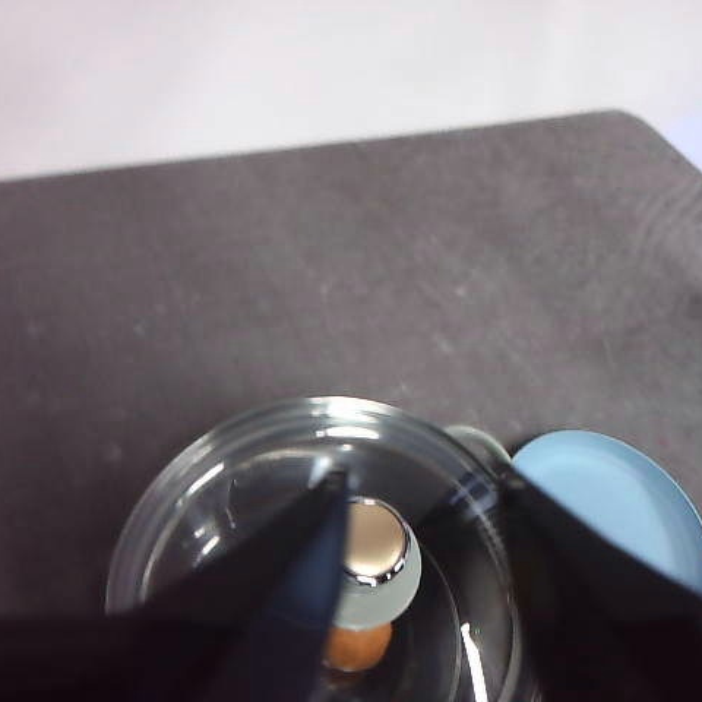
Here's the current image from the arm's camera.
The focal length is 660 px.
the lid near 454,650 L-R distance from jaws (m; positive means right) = +0.018
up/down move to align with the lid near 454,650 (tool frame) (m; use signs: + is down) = +0.253
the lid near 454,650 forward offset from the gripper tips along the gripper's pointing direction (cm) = 21.5
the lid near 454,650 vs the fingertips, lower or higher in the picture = lower
